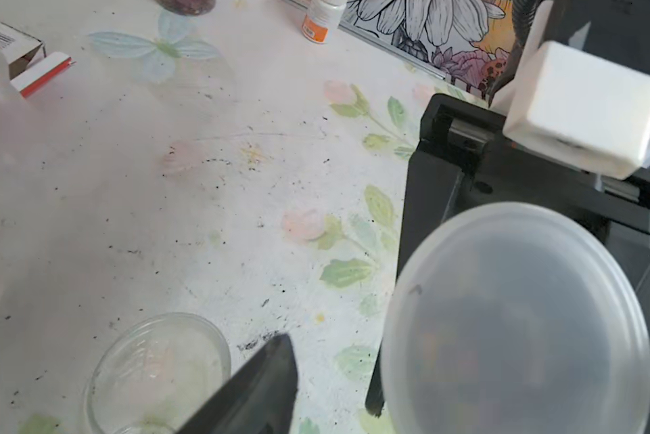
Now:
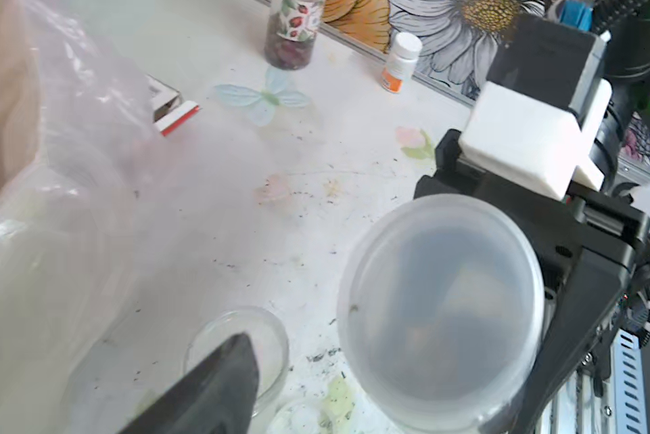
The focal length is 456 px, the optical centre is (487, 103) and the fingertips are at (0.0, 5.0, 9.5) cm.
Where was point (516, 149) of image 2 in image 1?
[600, 129]
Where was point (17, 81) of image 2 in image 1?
out of view
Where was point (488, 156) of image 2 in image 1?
[557, 136]
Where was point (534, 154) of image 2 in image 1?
[623, 134]
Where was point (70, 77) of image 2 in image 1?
out of view
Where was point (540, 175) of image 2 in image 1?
[628, 158]
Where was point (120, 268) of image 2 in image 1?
out of view
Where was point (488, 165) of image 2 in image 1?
[537, 144]
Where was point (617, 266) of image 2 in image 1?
[646, 236]
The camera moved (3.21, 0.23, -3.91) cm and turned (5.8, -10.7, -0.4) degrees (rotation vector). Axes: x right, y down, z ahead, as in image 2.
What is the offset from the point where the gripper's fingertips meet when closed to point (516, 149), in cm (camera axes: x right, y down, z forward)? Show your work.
Same point in image 1: (600, 129)
Lens distortion: small
Without the rotation = (600, 129) rotated by (-5.8, 10.7, 0.4) degrees = (698, 180)
Disparity in x = 698 − 516 = 182 px
Pixels from centre = 698 − 487 = 211 px
Depth = (focal length × move right − pixels from centre × move ahead) ÷ disparity = (456 × 3.21 − 211 × (-3.91)) ÷ 182 = (1463.76 − (-825.01)) ÷ 182 = 2288.77 ÷ 182 = 12.6 cm
Right of the camera = (x − centre x) × depth ÷ focal length = (516 − 487) × 12.6 ÷ 456 = 0.8 cm
Down from the camera = (y − centre y) × depth ÷ focal length = (149 − 103) × 12.6 ÷ 456 = 1.3 cm
From the fingertips = (right, down, depth) − fingertips = (0.8, 1.3, 12.6) − (0.0, 5.0, 9.5) = (0.8, -3.7, 3.1) cm
Between the fingers? no
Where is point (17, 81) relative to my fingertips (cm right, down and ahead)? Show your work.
Same point in image 1: out of view, so can't triangulate
Depth by eye ≈ 21.2 cm
Right of the camera = (x − centre x) × depth ÷ focal length = (17 − 487) × 21.2 ÷ 456 = -21.9 cm
Down from the camera = (y − centre y) × depth ÷ focal length = (81 − 103) × 21.2 ÷ 456 = -1.0 cm
From the fingertips = (right, down, depth) − fingertips = (-21.9, -1.0, 21.2) − (0.0, 5.0, 9.5) = (-21.9, -6.0, 11.7) cm
Between the fingers? no
